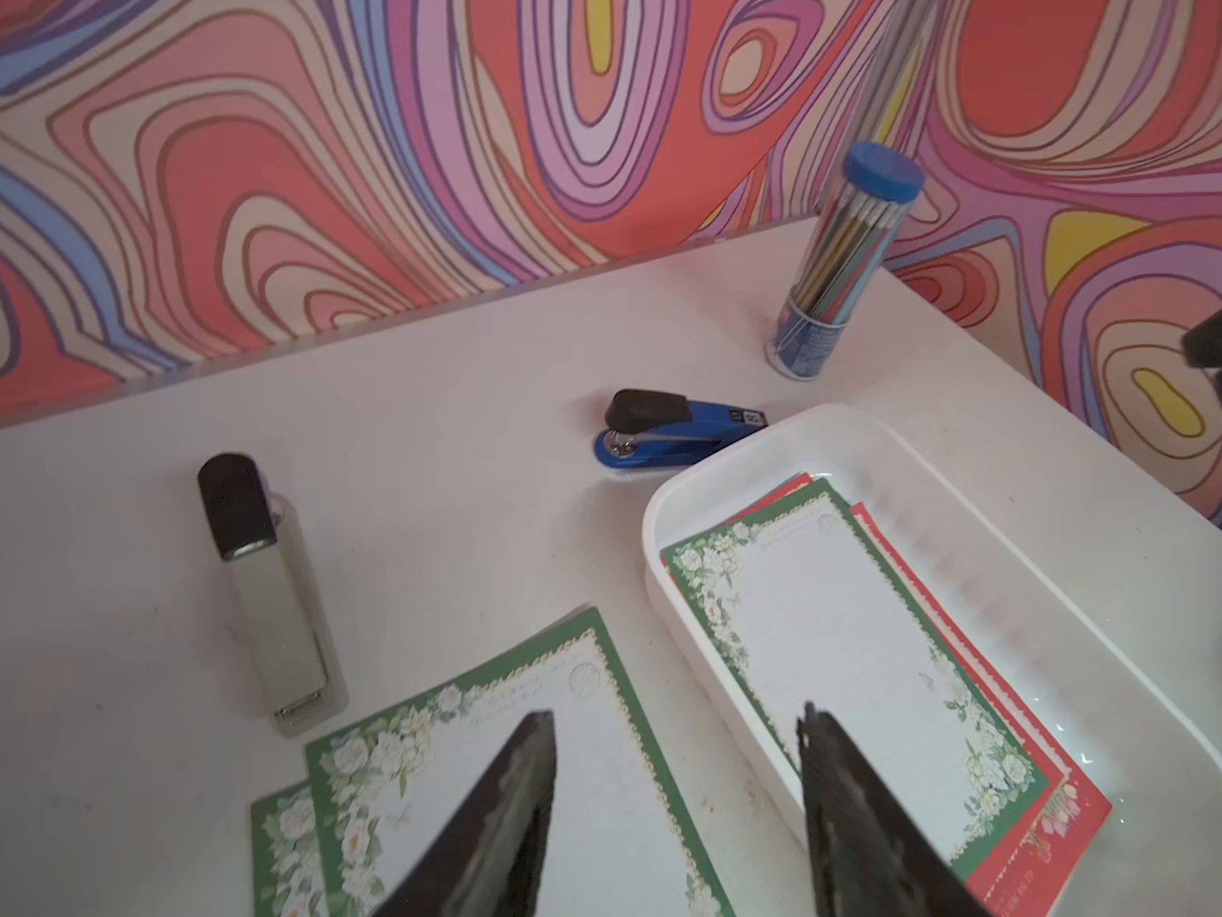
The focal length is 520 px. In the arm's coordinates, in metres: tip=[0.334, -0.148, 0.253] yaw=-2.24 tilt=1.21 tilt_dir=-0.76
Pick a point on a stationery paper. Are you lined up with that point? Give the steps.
Stationery paper: at (281, 816)
Spot straight below the gripper: (572, 875)
Offset right in the image ≈ -0.148 m
Offset up in the image ≈ 0.019 m
Image right, in the arm's axes = (cos(yaw), sin(yaw)) = (cos(-2.24), sin(-2.24)) = (-0.620, -0.784)
Image up, in the arm's axes = (-sin(yaw), cos(yaw)) = (0.784, -0.620)
Move = offset right × image right + offset up × image up = -0.148 × (-0.620, -0.784) + 0.019 × (0.784, -0.620) = (0.107, 0.104) m
Goal = tip + move = (0.334, -0.148) + (0.107, 0.104) = (0.441, -0.044) m
Distance to move = √(0.107² + 0.104²) = 0.149 m
Lined up (within 0.02 m)? 0.149 ≥ 0.02, so no
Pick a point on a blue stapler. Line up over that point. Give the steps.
Blue stapler: at (668, 429)
Spot straight below the gripper: (572, 875)
Offset right in the image ≈ 0.040 m
Offset up in the image ≈ 0.267 m
Image right, in the arm's axes = (cos(yaw), sin(yaw)) = (cos(-2.24), sin(-2.24)) = (-0.620, -0.784)
Image up, in the arm's axes = (-sin(yaw), cos(yaw)) = (0.784, -0.620)
Move = offset right × image right + offset up × image up = 0.040 × (-0.620, -0.784) + 0.267 × (0.784, -0.620) = (0.185, -0.197) m
Goal = tip + move = (0.334, -0.148) + (0.185, -0.197) = (0.519, -0.345) m
Distance to move = √(0.185² + (-0.197)²) = 0.270 m
Lined up before the move (within 0.02 m)? 0.270 ≥ 0.02, so no
